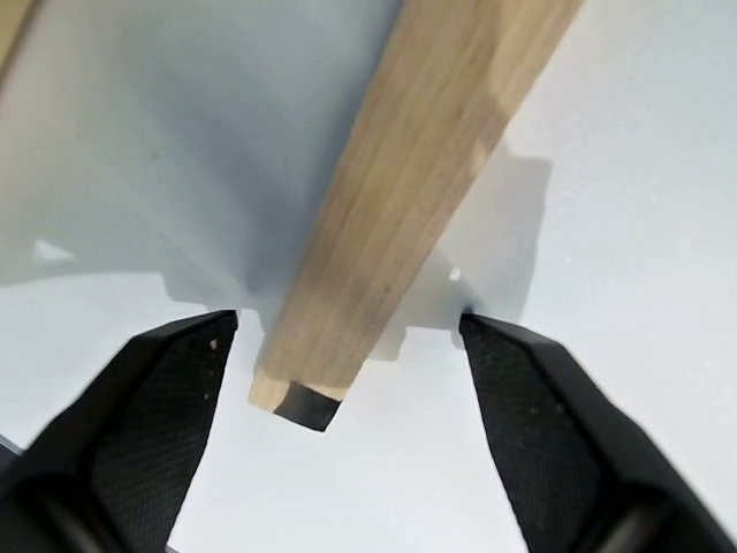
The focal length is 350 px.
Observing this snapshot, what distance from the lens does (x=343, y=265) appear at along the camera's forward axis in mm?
89

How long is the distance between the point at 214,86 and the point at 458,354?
0.094 m

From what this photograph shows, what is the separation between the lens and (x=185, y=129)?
0.084 meters

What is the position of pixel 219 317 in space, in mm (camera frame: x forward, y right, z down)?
(90, -37, 5)

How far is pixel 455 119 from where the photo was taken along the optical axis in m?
0.072

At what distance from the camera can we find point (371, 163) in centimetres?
7.7

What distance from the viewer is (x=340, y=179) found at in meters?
0.079

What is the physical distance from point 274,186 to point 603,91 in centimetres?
7.6

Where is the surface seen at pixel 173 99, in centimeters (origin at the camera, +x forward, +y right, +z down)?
(8.2, -4.4, -4.6)

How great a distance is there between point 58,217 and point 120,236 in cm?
1.8

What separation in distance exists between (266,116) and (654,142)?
0.283 feet

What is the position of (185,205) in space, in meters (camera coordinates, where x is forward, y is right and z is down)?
(0.092, -0.047, -0.024)

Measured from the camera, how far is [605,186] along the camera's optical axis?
0.080 meters

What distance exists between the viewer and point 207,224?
3.70 inches

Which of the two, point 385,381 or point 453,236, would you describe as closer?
point 453,236

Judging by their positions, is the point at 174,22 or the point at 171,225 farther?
the point at 171,225

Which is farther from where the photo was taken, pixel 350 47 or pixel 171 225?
pixel 171 225

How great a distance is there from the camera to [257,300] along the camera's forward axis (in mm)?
105

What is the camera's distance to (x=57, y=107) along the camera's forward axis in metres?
0.085

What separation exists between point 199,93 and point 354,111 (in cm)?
3.6

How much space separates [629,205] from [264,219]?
3.50 inches
